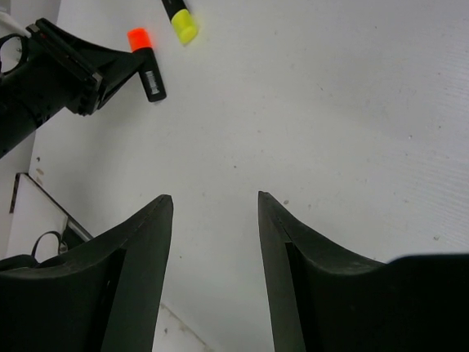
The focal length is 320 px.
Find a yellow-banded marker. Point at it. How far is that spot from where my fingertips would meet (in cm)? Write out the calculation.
Where the fingertips would meet: at (214, 200), depth ≈ 14.9 cm
Yellow-banded marker: at (180, 17), depth ≈ 38.2 cm
Forward = object depth - fingertip depth = 38.2 - 14.9 = 23.3 cm
Right of the fingertips ≈ -5.0 cm
Down from the fingertips ≈ -18.7 cm
Straight-line distance = √(forward² + right² + down²) = √(23.3² + (-5.0)² + (-18.7)²) = 30.3 cm
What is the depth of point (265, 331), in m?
0.34
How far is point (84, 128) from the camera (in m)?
0.53
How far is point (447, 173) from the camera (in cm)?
24.5
